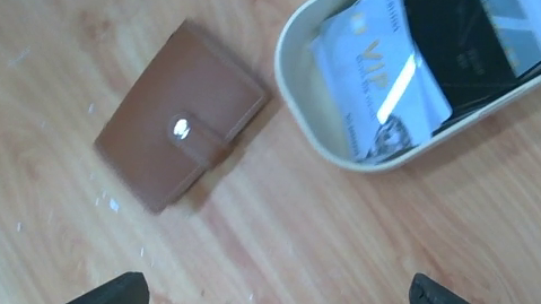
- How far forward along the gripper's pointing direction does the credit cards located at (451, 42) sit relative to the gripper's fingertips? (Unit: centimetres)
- 16.1cm
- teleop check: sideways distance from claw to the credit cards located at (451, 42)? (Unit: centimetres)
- Right: 9.1cm
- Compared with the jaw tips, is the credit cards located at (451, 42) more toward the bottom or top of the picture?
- Top
